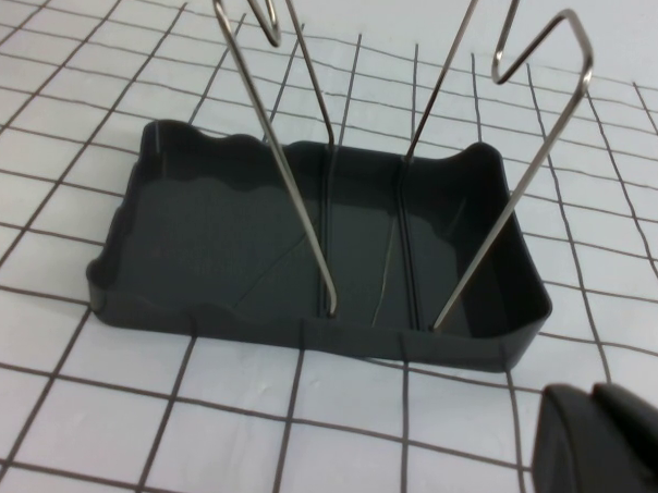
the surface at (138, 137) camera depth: 15.9 in
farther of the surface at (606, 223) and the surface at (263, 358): The surface at (606, 223)
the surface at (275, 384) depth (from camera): 11.3 in
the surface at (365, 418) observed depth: 11.1 in
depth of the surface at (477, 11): 20.8 in
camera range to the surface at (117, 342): 11.4 in
